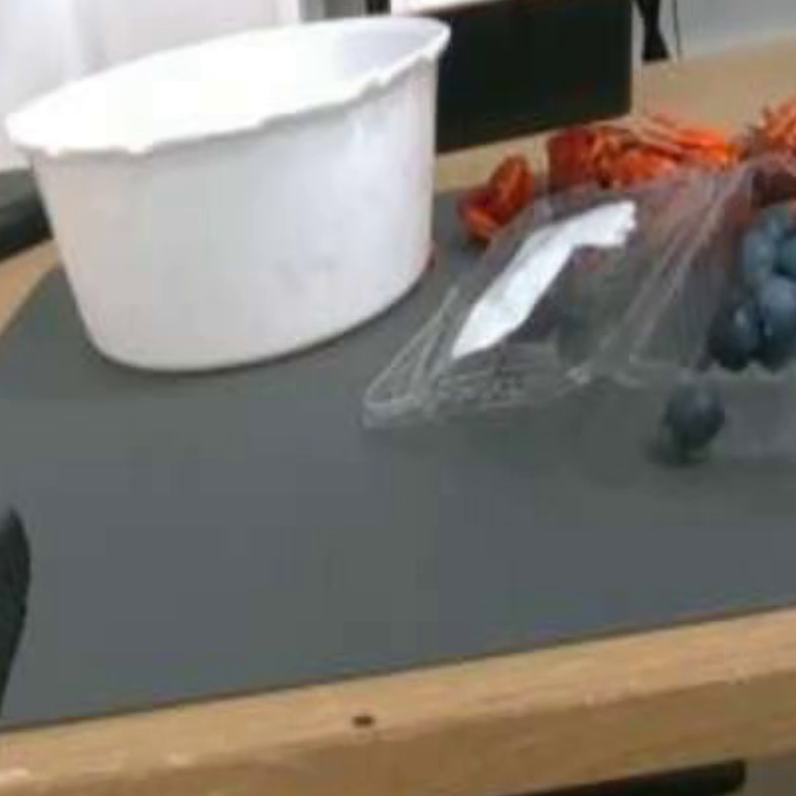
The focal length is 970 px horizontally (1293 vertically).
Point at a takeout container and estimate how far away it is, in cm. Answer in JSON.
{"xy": [235, 183], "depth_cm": 41.3}
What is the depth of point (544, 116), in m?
0.711
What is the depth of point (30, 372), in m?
0.497
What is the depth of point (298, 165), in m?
0.417
